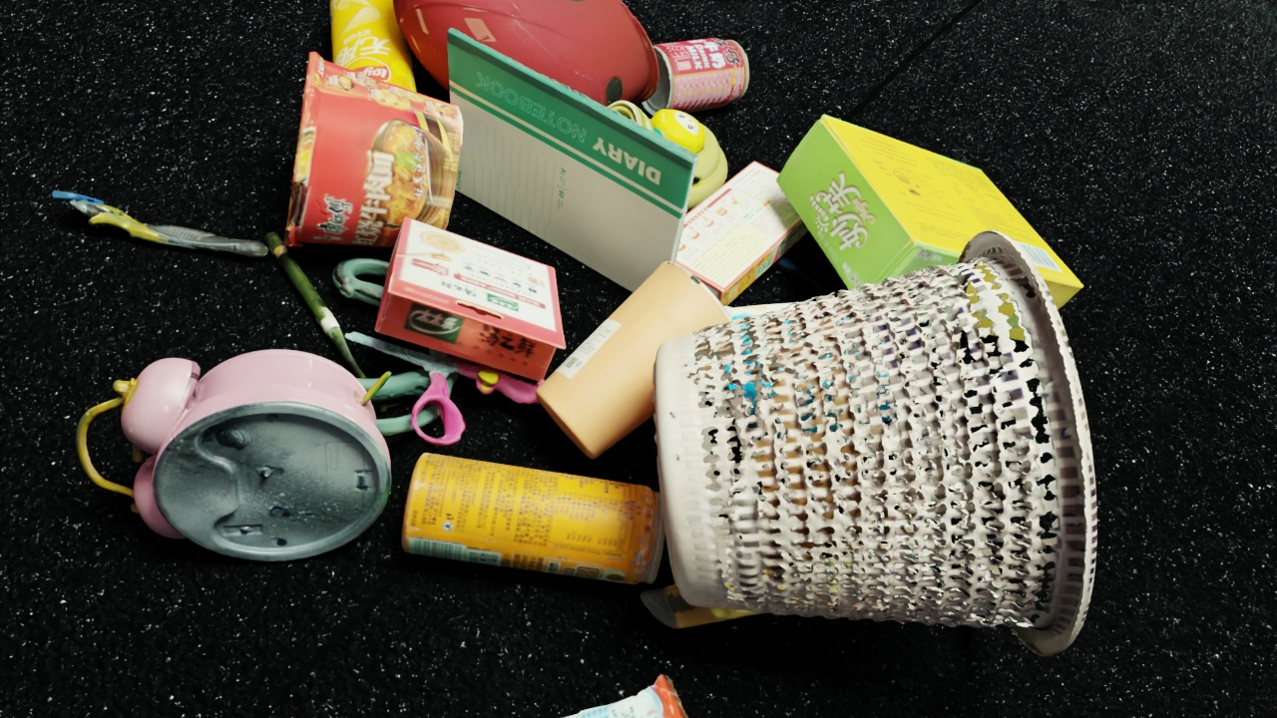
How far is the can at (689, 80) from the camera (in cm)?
89.0
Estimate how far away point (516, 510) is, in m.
0.503
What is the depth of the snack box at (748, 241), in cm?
75.9
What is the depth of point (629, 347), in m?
0.556
